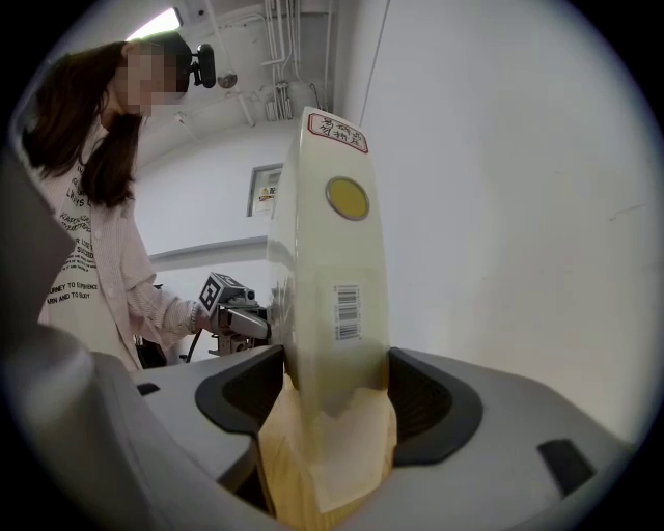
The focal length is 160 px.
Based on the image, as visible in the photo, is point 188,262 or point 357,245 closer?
point 357,245

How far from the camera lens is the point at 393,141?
565 mm

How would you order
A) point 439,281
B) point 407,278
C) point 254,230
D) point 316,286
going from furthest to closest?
point 254,230, point 407,278, point 439,281, point 316,286

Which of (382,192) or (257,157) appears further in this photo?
(257,157)

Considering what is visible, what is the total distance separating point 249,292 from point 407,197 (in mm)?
618

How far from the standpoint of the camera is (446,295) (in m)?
0.39

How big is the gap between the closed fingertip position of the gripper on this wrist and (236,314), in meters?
0.19

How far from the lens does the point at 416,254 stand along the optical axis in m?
0.54

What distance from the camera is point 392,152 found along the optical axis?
0.59 metres

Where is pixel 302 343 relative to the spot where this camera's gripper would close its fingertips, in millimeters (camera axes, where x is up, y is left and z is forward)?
(13, 8, -34)

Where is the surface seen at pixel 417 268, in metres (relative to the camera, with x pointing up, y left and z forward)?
(-0.016, -0.309, 0.532)

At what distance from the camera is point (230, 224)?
1162 mm

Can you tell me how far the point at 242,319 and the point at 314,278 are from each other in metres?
0.21

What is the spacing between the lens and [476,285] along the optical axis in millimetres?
289

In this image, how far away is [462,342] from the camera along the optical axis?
320 millimetres

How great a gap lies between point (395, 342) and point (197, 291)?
161.9cm

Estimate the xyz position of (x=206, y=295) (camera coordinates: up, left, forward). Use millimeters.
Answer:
(-61, 245, 253)

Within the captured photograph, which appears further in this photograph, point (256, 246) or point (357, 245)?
point (256, 246)

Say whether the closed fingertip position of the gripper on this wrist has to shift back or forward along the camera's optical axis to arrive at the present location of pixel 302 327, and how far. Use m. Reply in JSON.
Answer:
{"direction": "back", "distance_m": 0.033}

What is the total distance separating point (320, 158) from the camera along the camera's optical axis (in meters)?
0.09

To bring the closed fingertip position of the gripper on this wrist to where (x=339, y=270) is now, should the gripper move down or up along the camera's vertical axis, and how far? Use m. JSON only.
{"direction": "up", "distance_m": 0.049}

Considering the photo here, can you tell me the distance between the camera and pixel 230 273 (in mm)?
1206

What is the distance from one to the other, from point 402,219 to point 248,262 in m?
1.19

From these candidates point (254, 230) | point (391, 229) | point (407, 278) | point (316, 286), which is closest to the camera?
point (316, 286)

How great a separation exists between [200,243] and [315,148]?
1.54 meters

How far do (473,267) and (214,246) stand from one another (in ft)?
5.39

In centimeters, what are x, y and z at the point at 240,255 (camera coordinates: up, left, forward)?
(7.0, 79.5, 122.8)
